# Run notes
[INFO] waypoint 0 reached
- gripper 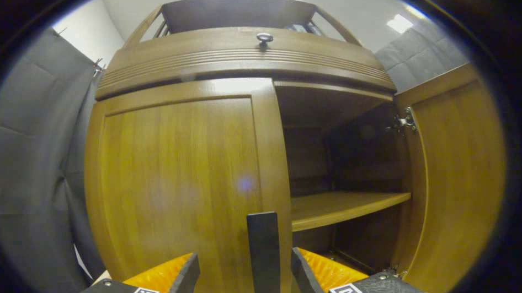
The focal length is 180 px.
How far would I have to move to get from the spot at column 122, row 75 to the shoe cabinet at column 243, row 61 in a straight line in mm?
175 millimeters
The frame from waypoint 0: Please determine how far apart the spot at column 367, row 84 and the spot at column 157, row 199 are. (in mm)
343 millimeters
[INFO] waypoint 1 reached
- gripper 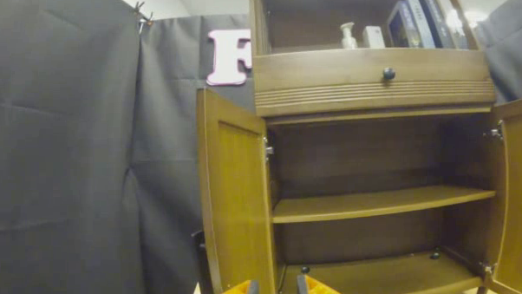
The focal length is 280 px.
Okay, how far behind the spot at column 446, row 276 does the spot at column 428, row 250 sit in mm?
225 millimeters
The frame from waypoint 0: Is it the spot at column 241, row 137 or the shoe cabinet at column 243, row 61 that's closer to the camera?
The spot at column 241, row 137
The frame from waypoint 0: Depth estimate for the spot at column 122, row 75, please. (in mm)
177 millimeters
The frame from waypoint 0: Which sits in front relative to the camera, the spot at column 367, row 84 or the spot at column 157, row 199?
The spot at column 157, row 199
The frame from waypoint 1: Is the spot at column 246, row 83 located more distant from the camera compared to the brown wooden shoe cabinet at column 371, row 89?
Yes
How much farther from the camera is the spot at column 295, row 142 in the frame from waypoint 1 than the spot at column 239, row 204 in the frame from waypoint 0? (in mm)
750 millimeters
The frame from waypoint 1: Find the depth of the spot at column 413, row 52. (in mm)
535 millimeters
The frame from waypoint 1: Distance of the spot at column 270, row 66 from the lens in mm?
591 millimeters
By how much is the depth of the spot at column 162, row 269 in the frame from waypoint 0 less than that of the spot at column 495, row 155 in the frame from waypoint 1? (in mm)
423 millimeters
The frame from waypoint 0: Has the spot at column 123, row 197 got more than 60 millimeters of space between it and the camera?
Yes
